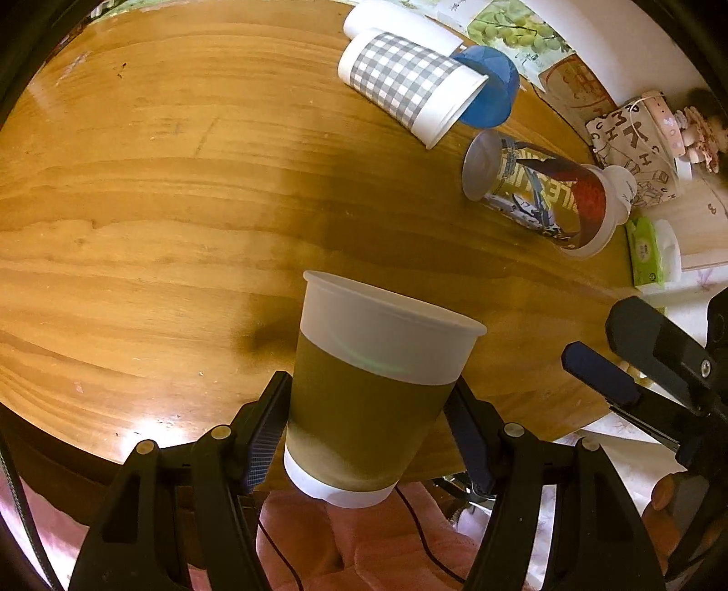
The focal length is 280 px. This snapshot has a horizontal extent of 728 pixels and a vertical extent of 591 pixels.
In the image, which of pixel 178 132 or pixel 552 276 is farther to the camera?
pixel 552 276

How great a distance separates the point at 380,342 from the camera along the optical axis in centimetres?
7.2

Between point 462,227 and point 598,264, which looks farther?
point 598,264

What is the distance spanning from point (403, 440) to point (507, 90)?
9.64 inches

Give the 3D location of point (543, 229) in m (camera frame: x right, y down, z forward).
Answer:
(0.134, -0.055, 0.173)

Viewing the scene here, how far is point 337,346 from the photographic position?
0.252 ft

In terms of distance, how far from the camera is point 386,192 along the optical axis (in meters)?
0.168

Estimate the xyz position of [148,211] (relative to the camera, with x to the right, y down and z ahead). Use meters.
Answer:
(-0.123, -0.052, 0.117)

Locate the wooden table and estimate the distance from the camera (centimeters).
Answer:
(159,204), 12.0 centimeters

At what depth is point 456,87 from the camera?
4.66 inches

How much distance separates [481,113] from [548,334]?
204 millimetres

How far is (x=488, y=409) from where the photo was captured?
0.271 ft

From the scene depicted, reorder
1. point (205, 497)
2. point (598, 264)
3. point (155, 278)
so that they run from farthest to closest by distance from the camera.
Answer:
point (598, 264) → point (155, 278) → point (205, 497)

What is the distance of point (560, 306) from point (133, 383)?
1.126 ft

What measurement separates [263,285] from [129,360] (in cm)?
9.0

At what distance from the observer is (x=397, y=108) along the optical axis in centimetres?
14.6

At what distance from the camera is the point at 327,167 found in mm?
156

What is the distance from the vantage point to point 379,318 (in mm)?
71
